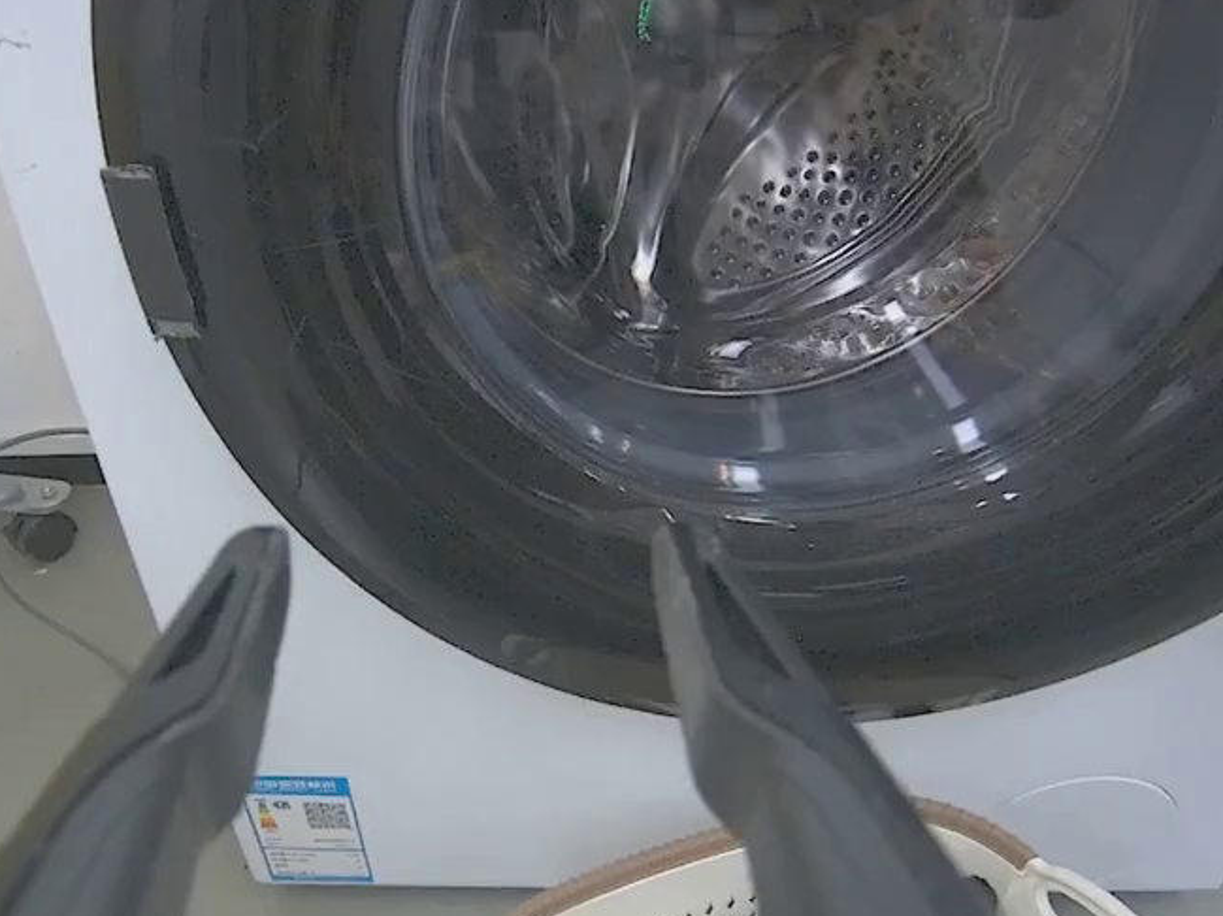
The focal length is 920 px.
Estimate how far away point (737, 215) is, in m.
0.382
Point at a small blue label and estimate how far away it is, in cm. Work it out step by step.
Position in the image: (296, 809)
Edges: (251, 829), (360, 829)
Size in the image = 360 - 251 = 109 px
Real size ≈ 6.9 cm
Distance from the camera = focal length * real size / size in the image = 920 * 6.9 / 109 = 58.2 cm
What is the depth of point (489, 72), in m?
0.340
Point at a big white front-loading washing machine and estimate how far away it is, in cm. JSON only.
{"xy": [965, 212], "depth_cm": 36.9}
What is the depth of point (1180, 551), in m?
0.355
